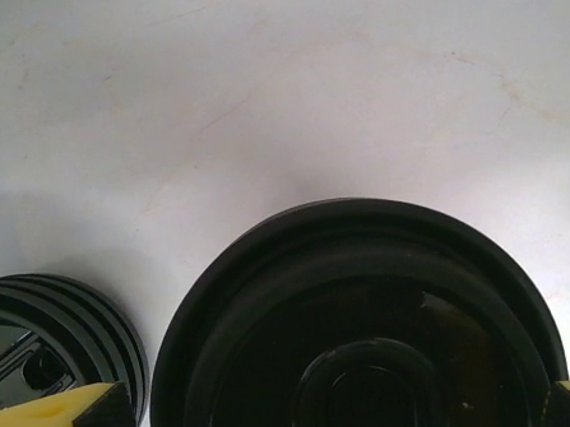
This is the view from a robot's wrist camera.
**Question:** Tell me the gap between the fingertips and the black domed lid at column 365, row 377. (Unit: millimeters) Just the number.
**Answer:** 10

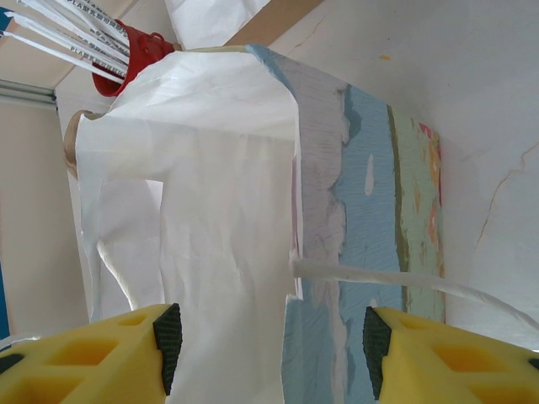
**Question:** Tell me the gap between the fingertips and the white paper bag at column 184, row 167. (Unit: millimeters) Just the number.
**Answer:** 145

